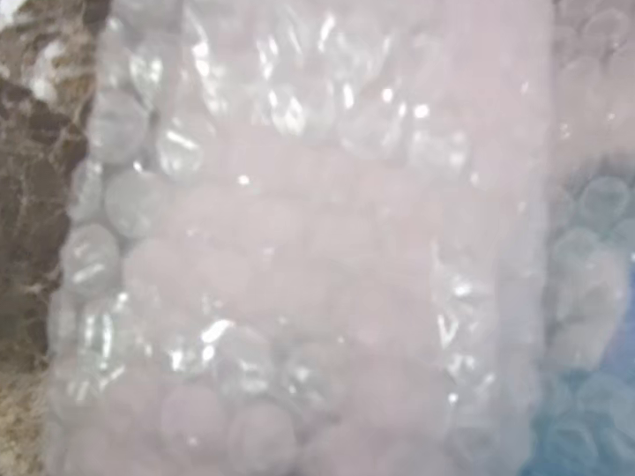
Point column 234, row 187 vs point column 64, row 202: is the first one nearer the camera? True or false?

True

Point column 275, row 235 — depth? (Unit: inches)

2.8 in

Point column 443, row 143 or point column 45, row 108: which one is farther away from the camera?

Point column 45, row 108

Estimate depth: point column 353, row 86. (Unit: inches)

3.0 in

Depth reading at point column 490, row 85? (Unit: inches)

3.2 in

